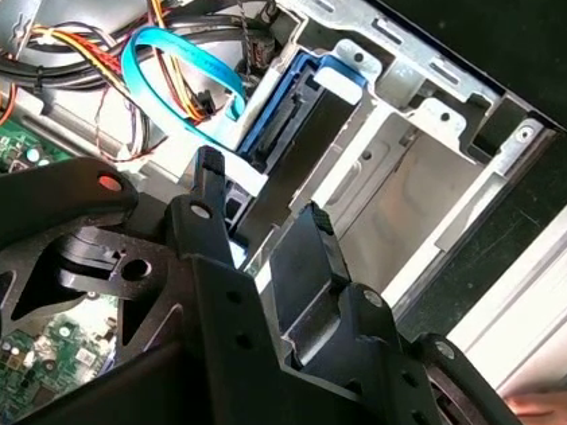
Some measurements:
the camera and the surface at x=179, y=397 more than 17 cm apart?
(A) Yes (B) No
(B) No
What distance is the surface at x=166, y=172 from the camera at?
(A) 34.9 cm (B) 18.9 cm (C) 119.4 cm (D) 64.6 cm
(A) 34.9 cm
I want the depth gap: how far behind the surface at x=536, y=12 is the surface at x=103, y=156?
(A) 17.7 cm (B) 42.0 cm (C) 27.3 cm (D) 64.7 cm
(A) 17.7 cm
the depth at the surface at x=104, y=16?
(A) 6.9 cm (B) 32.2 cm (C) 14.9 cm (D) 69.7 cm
(B) 32.2 cm
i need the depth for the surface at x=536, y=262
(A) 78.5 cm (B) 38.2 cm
(B) 38.2 cm
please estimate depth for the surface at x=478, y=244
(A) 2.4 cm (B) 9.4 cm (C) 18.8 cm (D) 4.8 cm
(C) 18.8 cm
